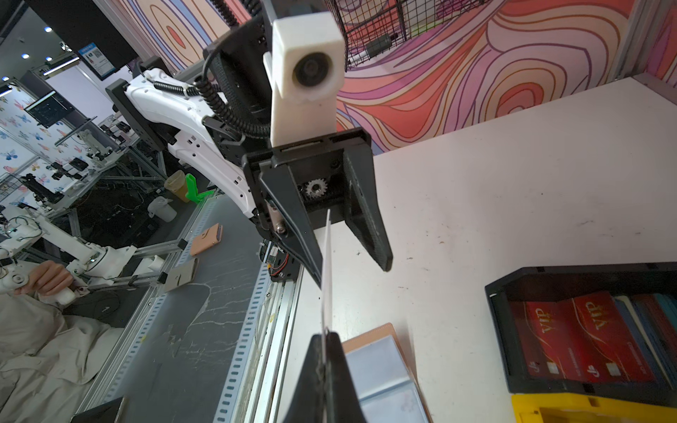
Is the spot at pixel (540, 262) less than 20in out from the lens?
Yep
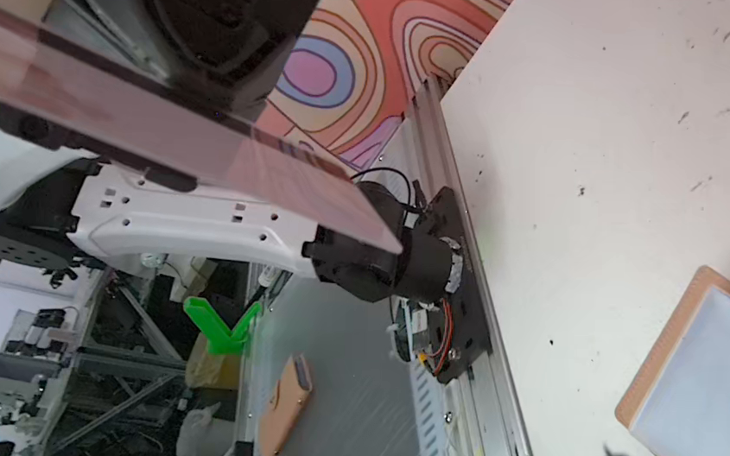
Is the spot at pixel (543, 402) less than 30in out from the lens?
Yep
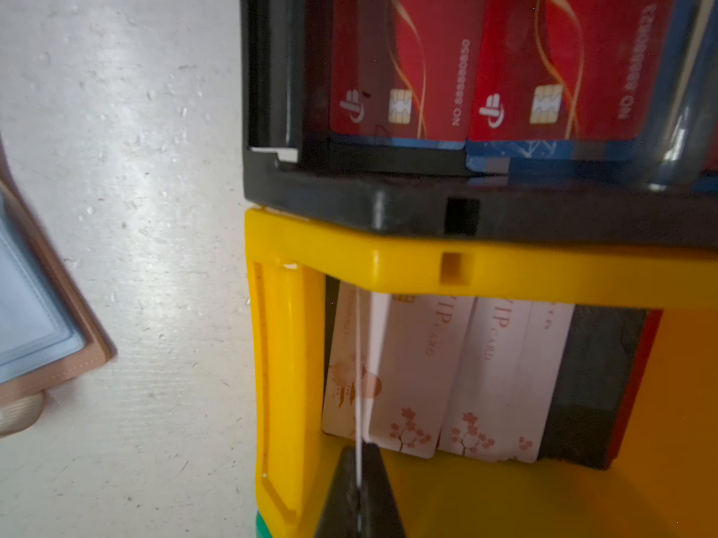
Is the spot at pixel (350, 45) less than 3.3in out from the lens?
Nope
